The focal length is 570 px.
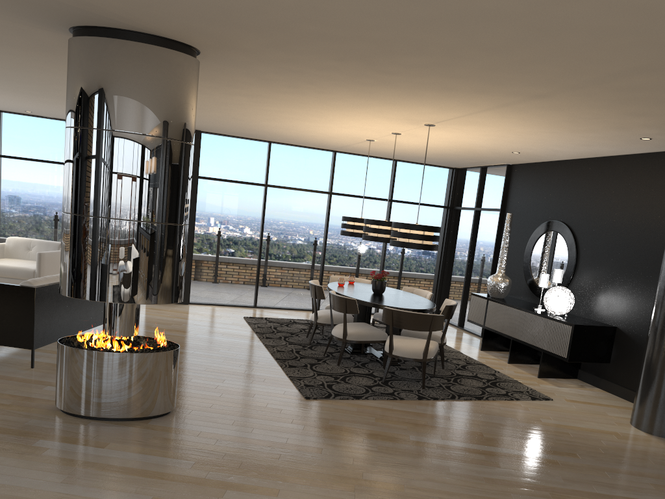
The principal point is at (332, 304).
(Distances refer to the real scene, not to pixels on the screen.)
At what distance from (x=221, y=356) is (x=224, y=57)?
10.6ft

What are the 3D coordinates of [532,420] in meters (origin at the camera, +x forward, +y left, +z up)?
(5.34, -1.86, -1.08)

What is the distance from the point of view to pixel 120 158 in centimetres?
393

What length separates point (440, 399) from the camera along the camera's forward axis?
566 centimetres

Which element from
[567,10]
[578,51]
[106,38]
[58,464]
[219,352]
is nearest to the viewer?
[567,10]

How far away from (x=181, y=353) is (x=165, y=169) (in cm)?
274

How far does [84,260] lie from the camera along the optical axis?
404 cm

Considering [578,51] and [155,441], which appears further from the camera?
[155,441]

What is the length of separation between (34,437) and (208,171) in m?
6.05

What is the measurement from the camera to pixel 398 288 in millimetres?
10358

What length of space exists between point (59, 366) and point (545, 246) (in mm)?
6259

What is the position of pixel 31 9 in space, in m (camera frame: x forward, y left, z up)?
(3.59, 1.88, 1.85)

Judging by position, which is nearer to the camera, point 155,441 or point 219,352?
point 155,441

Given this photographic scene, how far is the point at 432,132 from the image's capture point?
6.59 meters

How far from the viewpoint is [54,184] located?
9.55m

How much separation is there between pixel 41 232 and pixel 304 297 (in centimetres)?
455

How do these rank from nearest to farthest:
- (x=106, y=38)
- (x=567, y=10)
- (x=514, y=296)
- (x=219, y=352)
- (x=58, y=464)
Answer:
(x=567, y=10) → (x=58, y=464) → (x=106, y=38) → (x=219, y=352) → (x=514, y=296)

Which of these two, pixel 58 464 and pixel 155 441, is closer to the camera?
pixel 58 464

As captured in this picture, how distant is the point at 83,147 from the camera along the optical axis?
3.93 m

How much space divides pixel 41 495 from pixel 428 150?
6.72 m

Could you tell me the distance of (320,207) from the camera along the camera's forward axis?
31.8ft

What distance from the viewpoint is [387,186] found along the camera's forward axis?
32.7ft

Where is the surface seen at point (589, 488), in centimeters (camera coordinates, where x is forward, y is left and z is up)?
(400, -179, -128)
